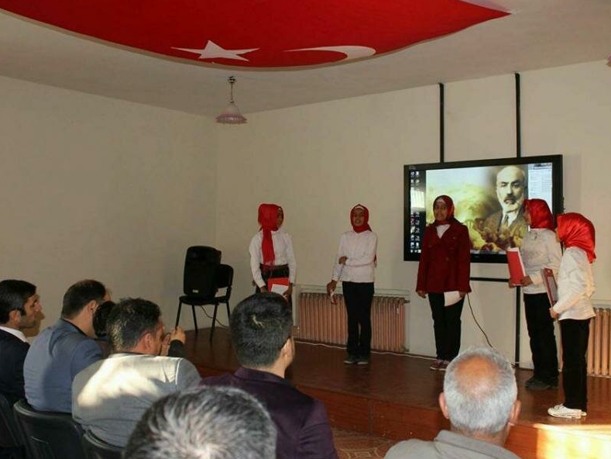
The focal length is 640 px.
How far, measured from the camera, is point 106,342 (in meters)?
3.72

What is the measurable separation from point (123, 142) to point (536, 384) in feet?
17.3

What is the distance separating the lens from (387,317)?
6967mm

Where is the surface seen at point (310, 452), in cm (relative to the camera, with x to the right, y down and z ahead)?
(2, 63, 182)

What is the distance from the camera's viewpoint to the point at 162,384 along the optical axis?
214 centimetres

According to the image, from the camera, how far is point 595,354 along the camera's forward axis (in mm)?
5665

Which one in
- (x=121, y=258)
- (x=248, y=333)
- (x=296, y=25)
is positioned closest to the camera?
(x=248, y=333)

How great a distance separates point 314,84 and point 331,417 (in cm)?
351

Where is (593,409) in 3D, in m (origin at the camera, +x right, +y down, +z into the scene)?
(2.04, 1.27, 4.51)

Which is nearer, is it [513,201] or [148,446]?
[148,446]

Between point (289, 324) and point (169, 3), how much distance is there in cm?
247

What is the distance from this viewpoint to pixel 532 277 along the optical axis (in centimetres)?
500

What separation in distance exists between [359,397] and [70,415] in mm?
2884

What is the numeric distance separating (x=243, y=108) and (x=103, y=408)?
6302 mm

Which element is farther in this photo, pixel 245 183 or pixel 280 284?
pixel 245 183

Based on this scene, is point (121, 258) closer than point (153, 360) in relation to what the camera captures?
No

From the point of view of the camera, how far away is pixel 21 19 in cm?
477

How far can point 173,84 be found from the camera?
6.84 m

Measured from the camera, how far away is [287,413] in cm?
183

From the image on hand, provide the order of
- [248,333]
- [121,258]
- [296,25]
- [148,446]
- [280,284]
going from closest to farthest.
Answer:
[148,446]
[248,333]
[296,25]
[280,284]
[121,258]

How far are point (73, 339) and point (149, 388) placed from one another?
845 millimetres

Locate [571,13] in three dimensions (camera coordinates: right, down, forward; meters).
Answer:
(1.89, -1.53, 4.53)

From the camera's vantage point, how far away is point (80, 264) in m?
7.19
